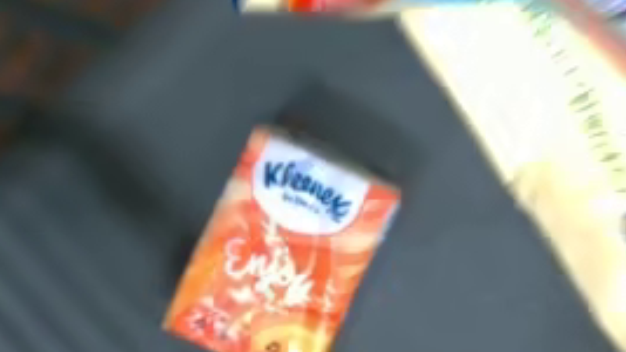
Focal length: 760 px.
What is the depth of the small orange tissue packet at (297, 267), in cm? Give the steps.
Physical size ~ 5.1 cm
Edge pixels: (209, 225), (353, 294)
Apparent size = sqrt((353 - 209)**2 + (294 - 225)**2) = 160 px
Distance = focal length * physical size / apparent size = 760 * 5.1 / 160 = 24.2 cm
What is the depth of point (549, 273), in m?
0.270
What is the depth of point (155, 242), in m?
0.273
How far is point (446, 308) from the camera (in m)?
0.272
